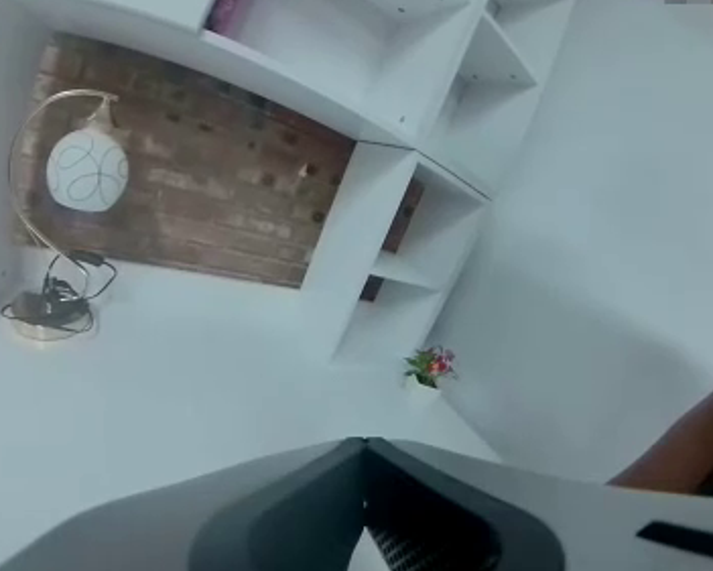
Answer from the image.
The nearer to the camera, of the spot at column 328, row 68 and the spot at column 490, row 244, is the spot at column 328, row 68.
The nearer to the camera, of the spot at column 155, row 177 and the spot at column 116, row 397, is the spot at column 116, row 397.
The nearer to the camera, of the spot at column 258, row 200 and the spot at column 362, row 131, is the spot at column 362, row 131.
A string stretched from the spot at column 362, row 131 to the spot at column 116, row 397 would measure 65.4 cm.
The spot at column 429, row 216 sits 87.5 cm from the camera.
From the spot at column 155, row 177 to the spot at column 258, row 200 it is 25.9 cm.
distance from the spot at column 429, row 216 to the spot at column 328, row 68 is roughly 48.4 cm
